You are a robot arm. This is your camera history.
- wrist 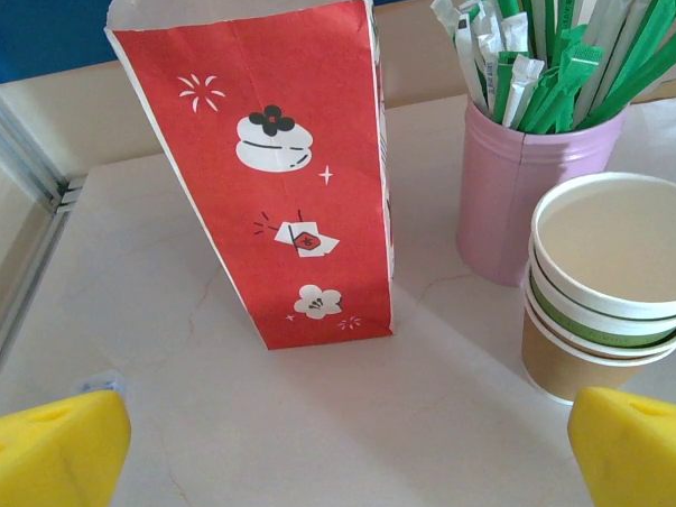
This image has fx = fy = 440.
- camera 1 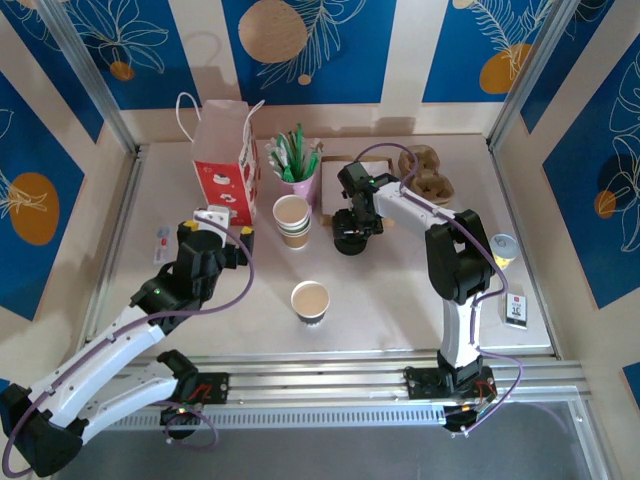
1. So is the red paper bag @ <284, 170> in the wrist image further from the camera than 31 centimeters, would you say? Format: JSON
{"value": false}
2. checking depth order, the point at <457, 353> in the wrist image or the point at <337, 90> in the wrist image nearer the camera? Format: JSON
{"value": "point at <337, 90> in the wrist image"}
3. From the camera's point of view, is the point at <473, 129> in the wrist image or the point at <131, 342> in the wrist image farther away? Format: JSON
{"value": "point at <131, 342> in the wrist image"}
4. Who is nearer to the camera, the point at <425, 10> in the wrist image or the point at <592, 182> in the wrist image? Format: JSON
{"value": "point at <592, 182> in the wrist image"}
